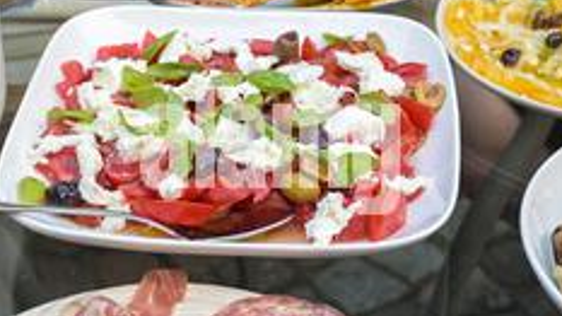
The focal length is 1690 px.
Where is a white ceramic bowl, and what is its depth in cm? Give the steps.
Position in the image: (232, 30)
Endpoints: (20, 112), (454, 121)
Apparent span = √((454 - 20)² + (121 - 112)²) = 434 px
True span ≈ 30.3 cm
Depth = focal length × true span / apparent span = 1690 × 30.3 / 434 = 118.0 cm
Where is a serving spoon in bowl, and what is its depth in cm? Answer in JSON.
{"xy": [85, 213], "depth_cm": 100.8}
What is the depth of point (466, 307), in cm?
103.9
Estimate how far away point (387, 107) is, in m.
1.084
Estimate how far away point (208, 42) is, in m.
1.193
